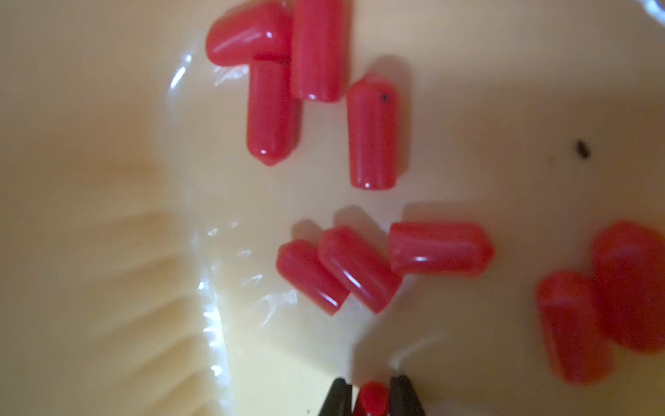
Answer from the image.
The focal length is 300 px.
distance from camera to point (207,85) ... 90 mm
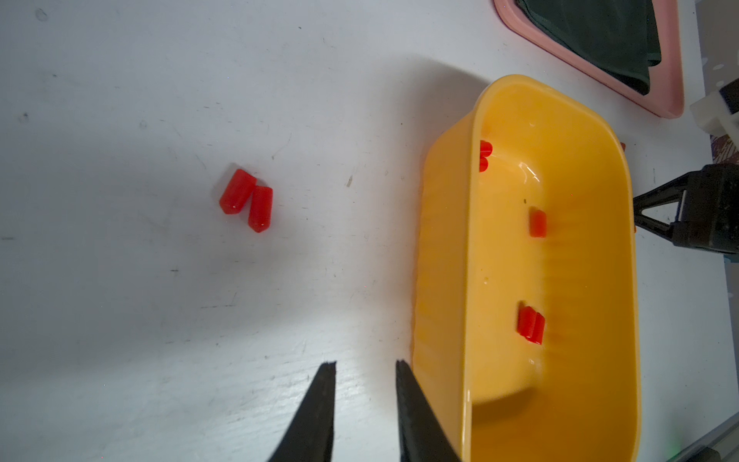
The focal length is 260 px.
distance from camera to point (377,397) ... 173 mm
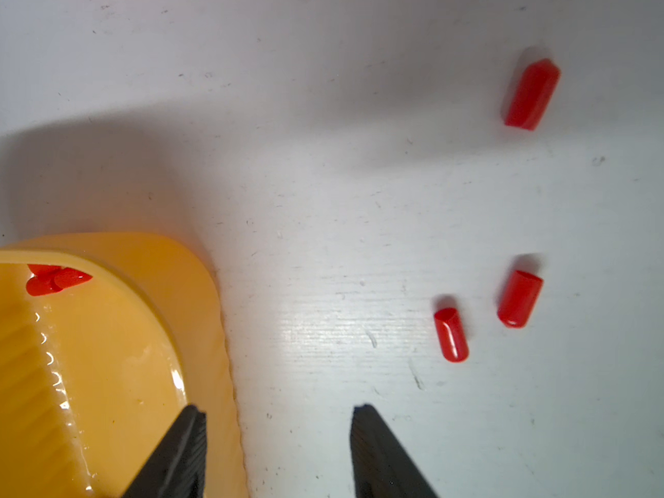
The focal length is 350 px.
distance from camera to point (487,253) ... 170 mm
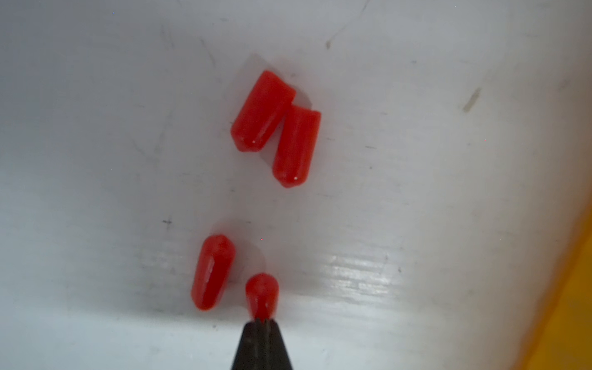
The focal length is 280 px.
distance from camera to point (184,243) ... 99 mm
